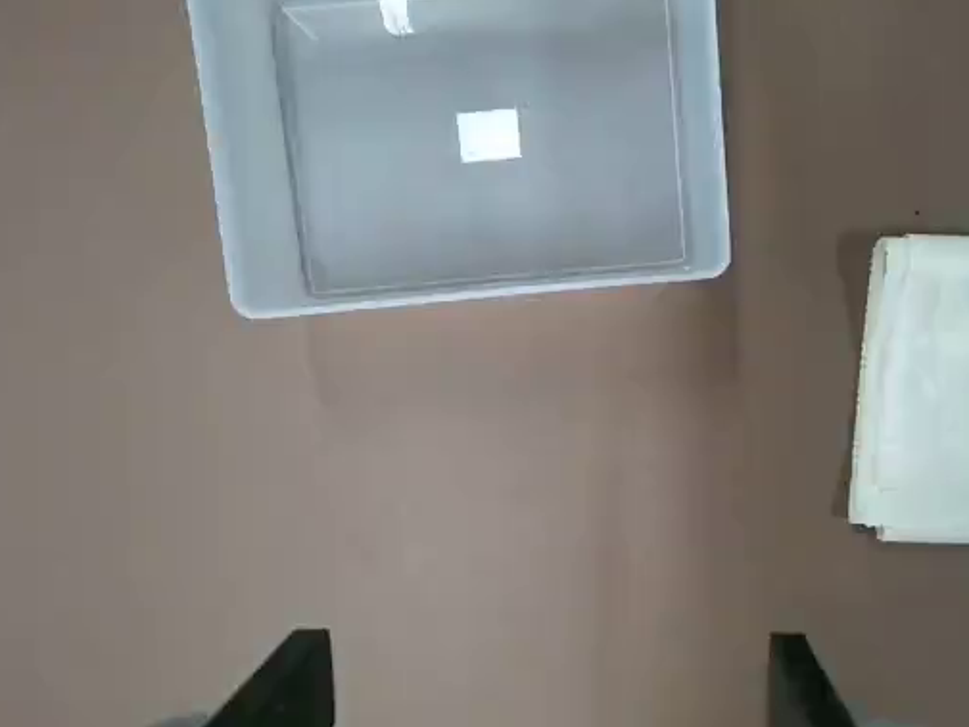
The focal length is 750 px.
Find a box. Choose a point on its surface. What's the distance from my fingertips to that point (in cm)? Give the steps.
Where the fingertips would meet: at (554, 645), depth ~ 15.6 cm
Box: at (478, 288), depth ~ 49.4 cm
Ahead = object depth - fingertip depth = 49.4 - 15.6 = 33.8 cm
Right of the fingertips ~ -6.8 cm
Down from the fingertips ~ -12.7 cm
Total distance = sqrt(ahead**2 + right**2 + down**2) = sqrt(33.8**2 + (-6.8)**2 + (-12.7)**2) = 36.7 cm
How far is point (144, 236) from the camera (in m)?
0.57
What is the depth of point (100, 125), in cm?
55.9
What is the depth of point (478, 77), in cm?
55.6
